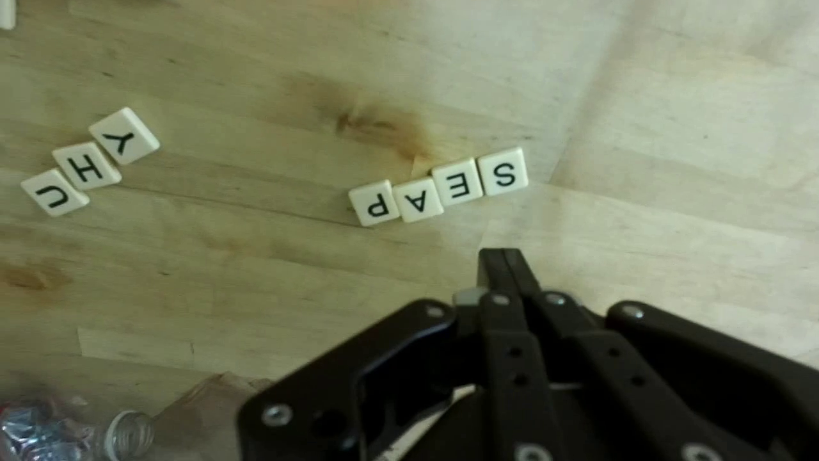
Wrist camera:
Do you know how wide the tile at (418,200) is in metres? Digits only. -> 0.019
